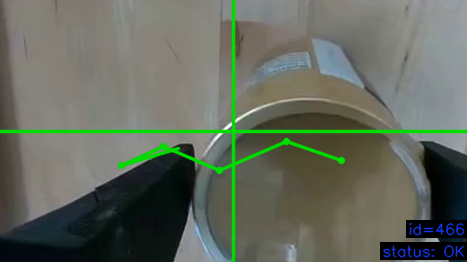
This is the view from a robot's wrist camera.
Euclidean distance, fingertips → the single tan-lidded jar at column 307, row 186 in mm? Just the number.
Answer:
15
